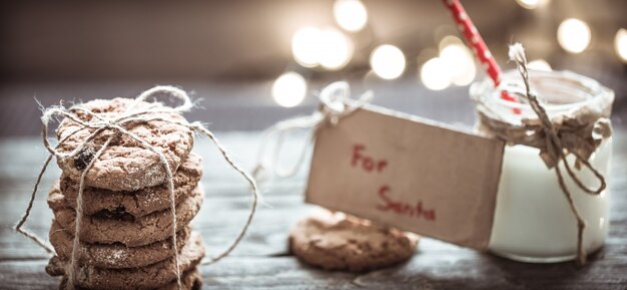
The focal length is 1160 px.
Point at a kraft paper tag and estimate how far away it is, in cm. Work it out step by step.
Pixel: (408, 176)
Edges: (314, 152), (494, 196)
Apparent size = √((494 - 314)² + (196 - 152)²) = 185 px
Actual size ≈ 9.5 cm
Depth = focal length · actual size / apparent size = 1160 · 9.5 / 185 = 59.6 cm
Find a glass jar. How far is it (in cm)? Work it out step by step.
Pixel: (536, 184)
Edges: (542, 71), (546, 262)
Apparent size = √((546 - 542)² + (262 - 71)²) = 191 px
Actual size ≈ 9.4 cm
Depth = focal length · actual size / apparent size = 1160 · 9.4 / 191 = 57.1 cm
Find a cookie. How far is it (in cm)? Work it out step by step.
Pixel: (126, 224)
Edges: (58, 222), (192, 218)
Apparent size = √((192 - 58)² + (222 - 218)²) = 134 px
Actual size ≈ 5.9 cm
Depth = focal length · actual size / apparent size = 1160 · 5.9 / 134 = 51.1 cm
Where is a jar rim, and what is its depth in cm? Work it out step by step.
Pixel: (534, 76)
Edges: (470, 89), (610, 89)
Apparent size = 610 - 470 = 140 px
Actual size ≈ 7.1 cm
Depth = focal length · actual size / apparent size = 1160 · 7.1 / 140 = 58.8 cm
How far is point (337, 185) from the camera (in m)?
0.61
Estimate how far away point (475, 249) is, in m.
0.58
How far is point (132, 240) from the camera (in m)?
0.50
